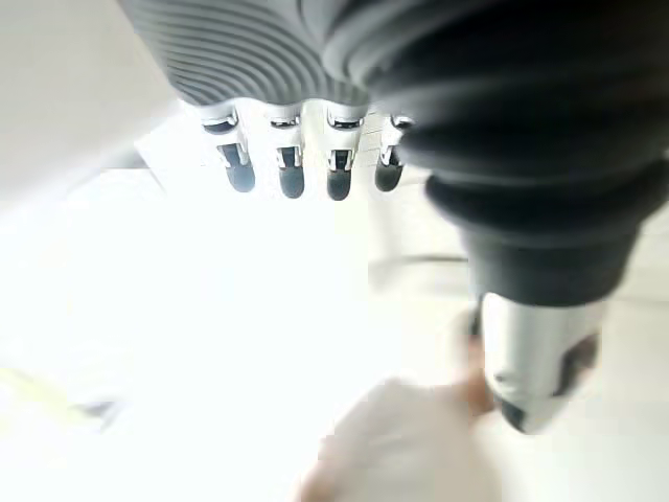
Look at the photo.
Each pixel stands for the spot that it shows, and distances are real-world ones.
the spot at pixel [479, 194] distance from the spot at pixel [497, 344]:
3.3 centimeters
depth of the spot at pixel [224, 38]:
7.2 centimeters
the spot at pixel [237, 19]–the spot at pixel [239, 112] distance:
5.7 centimeters
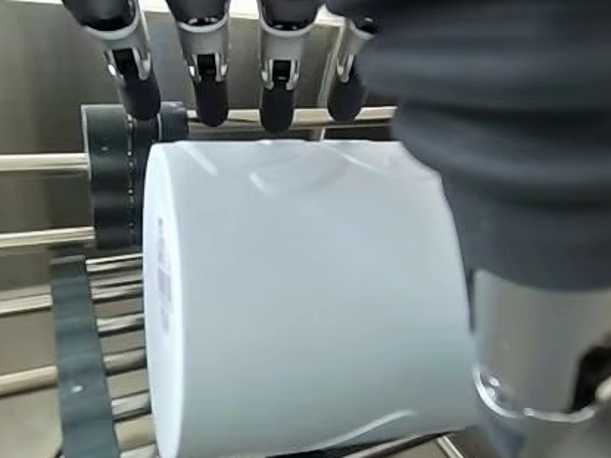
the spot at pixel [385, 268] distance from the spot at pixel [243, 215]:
3.3 centimeters
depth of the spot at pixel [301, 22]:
12.0 centimeters
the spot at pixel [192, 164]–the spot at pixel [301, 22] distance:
4.8 centimeters
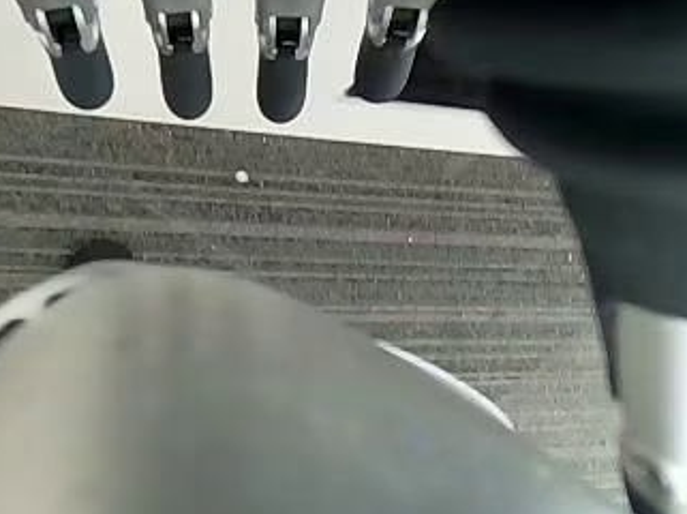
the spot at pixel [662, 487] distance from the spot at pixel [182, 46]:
13.4 centimeters
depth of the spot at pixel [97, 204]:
59.4 centimeters
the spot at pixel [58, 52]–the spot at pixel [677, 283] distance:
13.1 centimeters
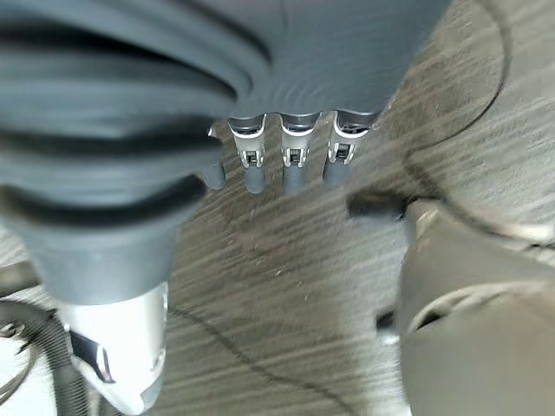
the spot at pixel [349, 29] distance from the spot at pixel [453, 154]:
57.3 centimeters
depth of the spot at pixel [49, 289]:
5.9 centimeters
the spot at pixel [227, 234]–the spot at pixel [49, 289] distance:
62.5 centimeters
